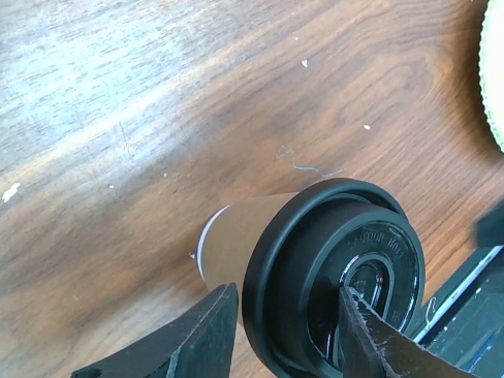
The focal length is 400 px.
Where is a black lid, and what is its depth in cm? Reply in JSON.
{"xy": [341, 232], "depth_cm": 14.3}
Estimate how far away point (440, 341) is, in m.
0.36
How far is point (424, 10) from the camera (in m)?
0.31
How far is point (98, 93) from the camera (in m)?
0.19
